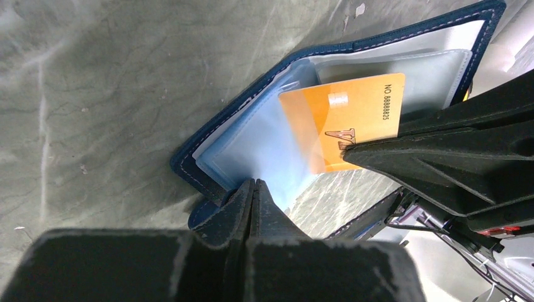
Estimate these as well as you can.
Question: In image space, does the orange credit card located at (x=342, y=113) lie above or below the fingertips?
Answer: Above

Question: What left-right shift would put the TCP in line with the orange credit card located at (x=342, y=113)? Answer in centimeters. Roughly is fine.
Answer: 4 centimeters right

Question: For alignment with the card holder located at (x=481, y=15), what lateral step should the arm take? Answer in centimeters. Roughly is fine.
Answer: 9 centimeters right

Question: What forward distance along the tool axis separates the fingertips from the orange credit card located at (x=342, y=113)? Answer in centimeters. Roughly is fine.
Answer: Approx. 2 centimeters

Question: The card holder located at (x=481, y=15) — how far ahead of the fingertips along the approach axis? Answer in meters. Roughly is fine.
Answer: Approx. 0.03 meters

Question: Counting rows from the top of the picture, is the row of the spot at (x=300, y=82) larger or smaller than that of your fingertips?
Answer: Smaller

